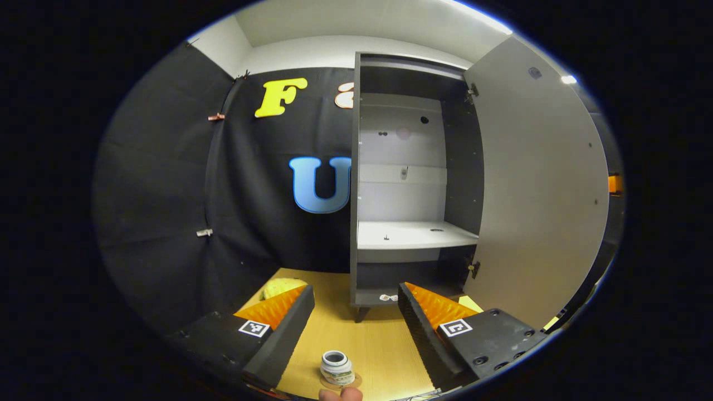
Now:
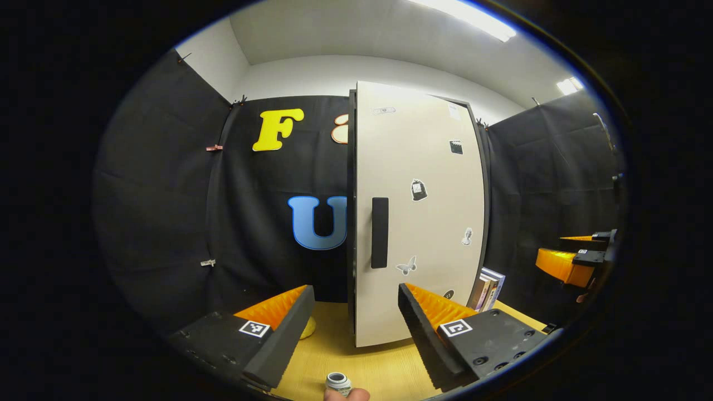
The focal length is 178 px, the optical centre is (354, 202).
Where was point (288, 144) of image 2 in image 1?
[290, 109]
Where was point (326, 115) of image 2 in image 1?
[330, 83]
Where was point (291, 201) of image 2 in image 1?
[292, 163]
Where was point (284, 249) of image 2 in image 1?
[284, 214]
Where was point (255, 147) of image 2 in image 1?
[257, 113]
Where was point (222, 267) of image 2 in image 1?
[219, 237]
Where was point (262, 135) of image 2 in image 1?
[265, 102]
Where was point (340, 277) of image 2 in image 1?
[342, 244]
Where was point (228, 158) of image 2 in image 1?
[230, 127]
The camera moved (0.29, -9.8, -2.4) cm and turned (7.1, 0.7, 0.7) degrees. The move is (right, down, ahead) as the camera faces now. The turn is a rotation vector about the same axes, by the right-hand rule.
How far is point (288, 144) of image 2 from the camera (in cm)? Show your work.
Same point in image 1: (290, 109)
Lens distortion: too large to triangulate
Depth: about 86.3 cm
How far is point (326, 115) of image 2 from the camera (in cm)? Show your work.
Same point in image 1: (330, 83)
Lens distortion: too large to triangulate
Depth: about 91.2 cm
